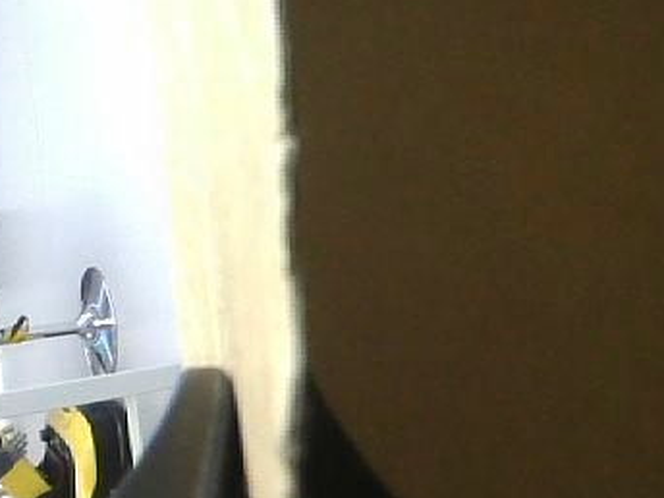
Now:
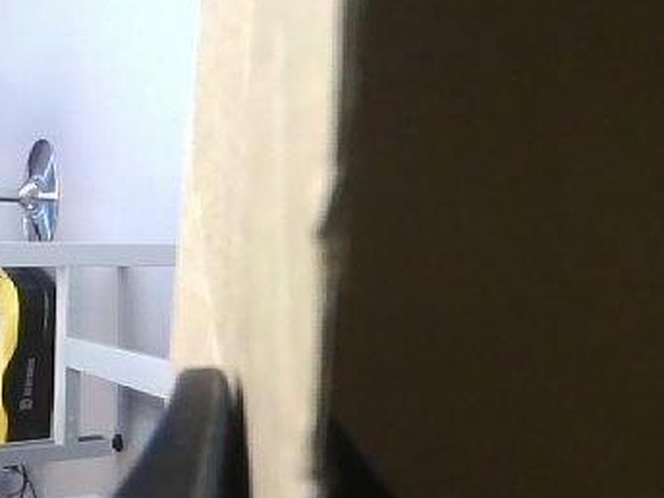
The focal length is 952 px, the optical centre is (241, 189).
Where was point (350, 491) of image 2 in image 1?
on the gripper
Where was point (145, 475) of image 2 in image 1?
on the gripper
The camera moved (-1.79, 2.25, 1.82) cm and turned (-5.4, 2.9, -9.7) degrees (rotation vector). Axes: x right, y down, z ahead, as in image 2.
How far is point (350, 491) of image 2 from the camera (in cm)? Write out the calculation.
Same point in image 1: it moves with the camera, so can't triangulate
Depth: about 8.7 cm
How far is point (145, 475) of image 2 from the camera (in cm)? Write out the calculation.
Same point in image 1: it moves with the camera, so can't triangulate
Depth: about 9.0 cm
